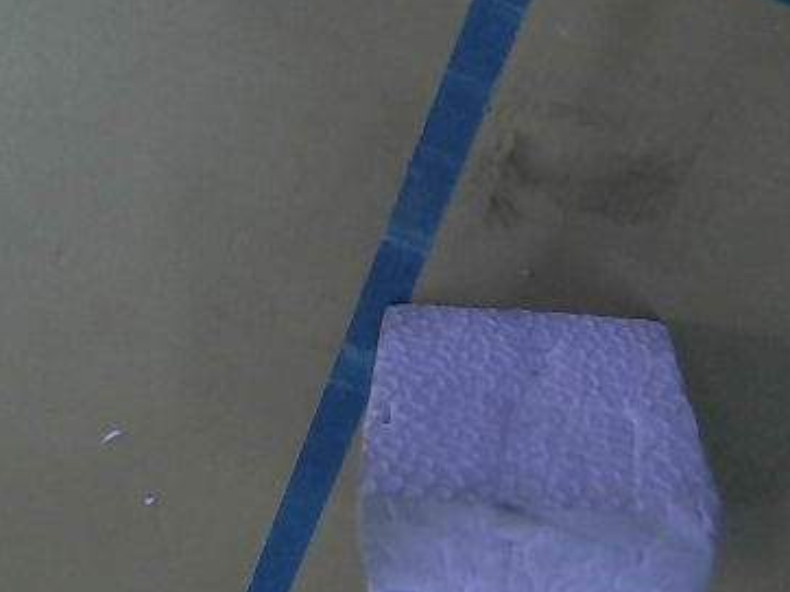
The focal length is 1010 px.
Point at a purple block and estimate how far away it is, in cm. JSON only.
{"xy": [535, 523], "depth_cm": 16.0}
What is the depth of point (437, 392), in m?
0.183
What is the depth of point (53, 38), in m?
0.189
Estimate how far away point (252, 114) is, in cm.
19.4
